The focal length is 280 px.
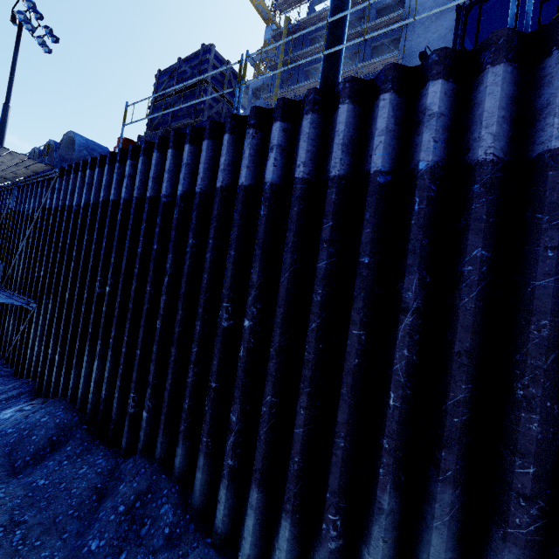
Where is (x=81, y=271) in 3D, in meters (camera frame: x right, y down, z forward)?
(-4.91, -0.21, 6.93)

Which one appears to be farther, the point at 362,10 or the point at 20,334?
the point at 362,10

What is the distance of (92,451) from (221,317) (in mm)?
4019

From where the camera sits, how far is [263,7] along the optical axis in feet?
167

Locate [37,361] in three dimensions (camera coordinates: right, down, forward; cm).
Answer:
(-690, 233, 796)

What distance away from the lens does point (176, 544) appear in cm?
372

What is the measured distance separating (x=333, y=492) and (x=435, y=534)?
3.18ft

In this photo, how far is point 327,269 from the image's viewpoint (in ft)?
11.0

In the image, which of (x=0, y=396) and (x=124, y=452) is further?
(x=0, y=396)

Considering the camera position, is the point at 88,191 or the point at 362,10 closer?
the point at 88,191

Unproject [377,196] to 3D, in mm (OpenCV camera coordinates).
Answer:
(1092, -927, 3107)

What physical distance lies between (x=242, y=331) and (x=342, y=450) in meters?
1.92

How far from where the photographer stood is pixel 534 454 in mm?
2209

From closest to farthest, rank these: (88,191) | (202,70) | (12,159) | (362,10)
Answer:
(202,70) → (88,191) → (12,159) → (362,10)

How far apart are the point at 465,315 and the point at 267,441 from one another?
2.73 meters

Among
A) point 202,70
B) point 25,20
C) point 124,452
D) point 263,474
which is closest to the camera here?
point 263,474

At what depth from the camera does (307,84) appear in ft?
103

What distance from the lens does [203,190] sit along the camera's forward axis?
15.7ft

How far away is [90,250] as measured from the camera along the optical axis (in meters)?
6.97

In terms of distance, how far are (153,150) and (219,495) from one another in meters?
6.36

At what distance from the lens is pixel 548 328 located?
2.24m

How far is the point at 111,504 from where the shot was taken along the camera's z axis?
13.6ft

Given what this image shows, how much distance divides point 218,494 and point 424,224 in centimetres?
440
